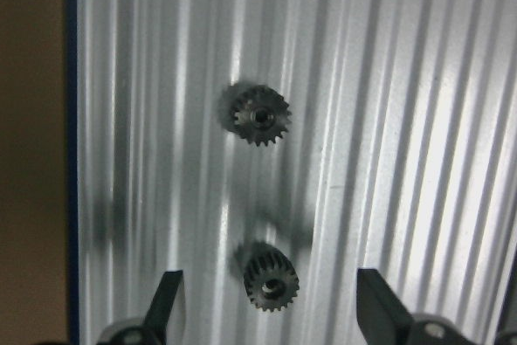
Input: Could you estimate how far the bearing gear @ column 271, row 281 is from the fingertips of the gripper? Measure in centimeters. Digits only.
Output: 0.9
